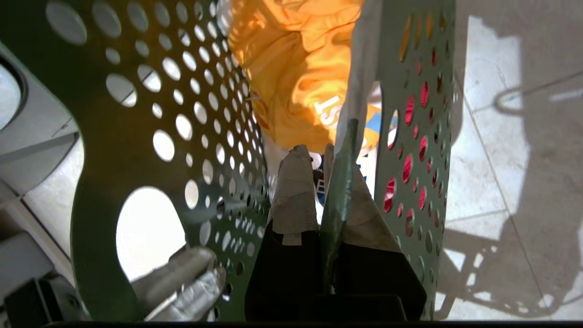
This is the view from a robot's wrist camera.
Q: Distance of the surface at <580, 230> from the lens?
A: 48.9 centimetres
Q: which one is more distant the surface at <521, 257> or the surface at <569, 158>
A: the surface at <521, 257>
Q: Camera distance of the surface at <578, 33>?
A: 39.8 centimetres
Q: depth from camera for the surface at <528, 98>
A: 44.9 centimetres
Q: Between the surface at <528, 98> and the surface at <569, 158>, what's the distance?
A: 11.8 centimetres
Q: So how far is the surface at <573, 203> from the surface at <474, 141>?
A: 18.4 centimetres
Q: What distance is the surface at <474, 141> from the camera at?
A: 50.5 centimetres
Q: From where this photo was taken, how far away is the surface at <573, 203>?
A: 47.9 centimetres
